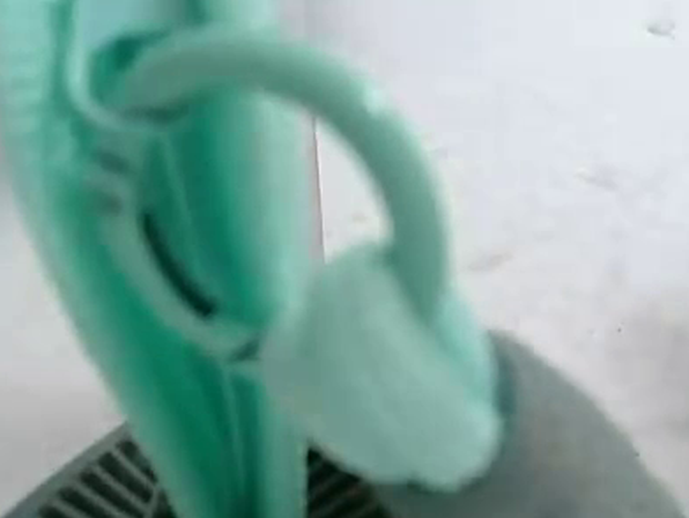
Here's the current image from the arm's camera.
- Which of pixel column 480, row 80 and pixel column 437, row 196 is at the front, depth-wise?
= pixel column 437, row 196
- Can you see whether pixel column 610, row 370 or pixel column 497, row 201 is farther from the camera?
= pixel column 497, row 201
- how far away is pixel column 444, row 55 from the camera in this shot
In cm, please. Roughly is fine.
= 42
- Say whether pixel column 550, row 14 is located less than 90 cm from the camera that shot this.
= yep
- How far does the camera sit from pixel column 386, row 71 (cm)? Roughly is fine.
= 42
